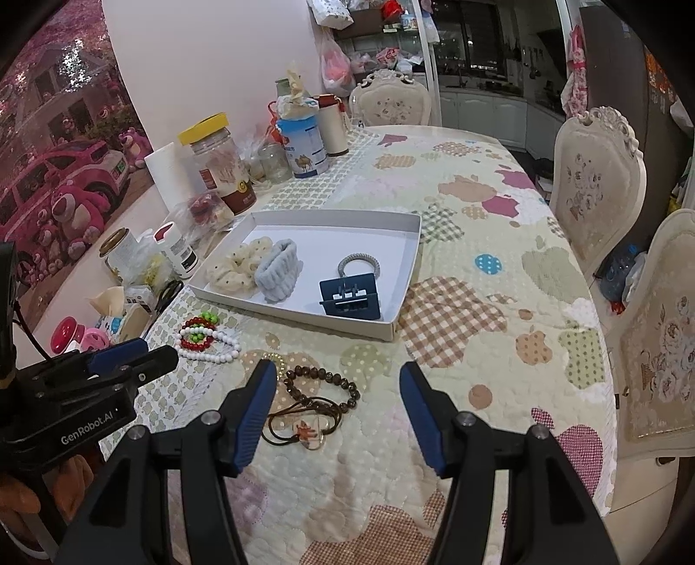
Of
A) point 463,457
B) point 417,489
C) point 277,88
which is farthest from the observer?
point 277,88

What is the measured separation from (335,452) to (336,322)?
0.14 m

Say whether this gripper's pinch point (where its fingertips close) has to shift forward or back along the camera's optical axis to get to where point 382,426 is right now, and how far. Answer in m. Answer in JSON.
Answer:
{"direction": "forward", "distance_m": 0.099}

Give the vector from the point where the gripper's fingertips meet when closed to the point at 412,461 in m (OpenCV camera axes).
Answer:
(0.068, 0.111, 0.070)

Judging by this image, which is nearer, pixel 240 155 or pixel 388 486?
pixel 388 486

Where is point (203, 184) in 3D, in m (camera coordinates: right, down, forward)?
(-0.329, -0.280, 0.558)

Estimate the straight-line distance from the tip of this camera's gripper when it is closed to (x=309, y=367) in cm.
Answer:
16.7

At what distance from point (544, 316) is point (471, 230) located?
19.0 centimetres

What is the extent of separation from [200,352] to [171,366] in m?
0.20

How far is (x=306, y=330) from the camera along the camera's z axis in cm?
32.3

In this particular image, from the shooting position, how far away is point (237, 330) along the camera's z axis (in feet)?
1.14

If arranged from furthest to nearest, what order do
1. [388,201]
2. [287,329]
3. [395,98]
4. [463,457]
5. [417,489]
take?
[395,98]
[388,201]
[287,329]
[417,489]
[463,457]

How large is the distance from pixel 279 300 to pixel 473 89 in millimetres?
3465

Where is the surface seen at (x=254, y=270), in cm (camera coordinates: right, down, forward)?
(-11.8, -3.8, 37.5)

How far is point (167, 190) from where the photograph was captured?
49.2cm

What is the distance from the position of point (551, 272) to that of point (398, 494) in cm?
35.1

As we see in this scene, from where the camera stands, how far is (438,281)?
0.33 metres

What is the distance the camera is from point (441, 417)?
0.08 metres

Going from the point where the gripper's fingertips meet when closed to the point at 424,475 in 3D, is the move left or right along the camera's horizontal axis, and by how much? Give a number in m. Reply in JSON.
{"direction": "right", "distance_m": 0.077}

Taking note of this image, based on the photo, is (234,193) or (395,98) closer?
(234,193)

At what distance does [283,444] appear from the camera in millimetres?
232

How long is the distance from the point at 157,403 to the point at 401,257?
0.41 meters

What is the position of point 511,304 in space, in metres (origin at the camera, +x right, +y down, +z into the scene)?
(0.219, 0.009, 0.279)

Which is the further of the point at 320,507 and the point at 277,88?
the point at 277,88

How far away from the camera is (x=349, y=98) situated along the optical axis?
1229 mm

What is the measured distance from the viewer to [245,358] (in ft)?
1.03

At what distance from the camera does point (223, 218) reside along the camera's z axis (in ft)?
1.73
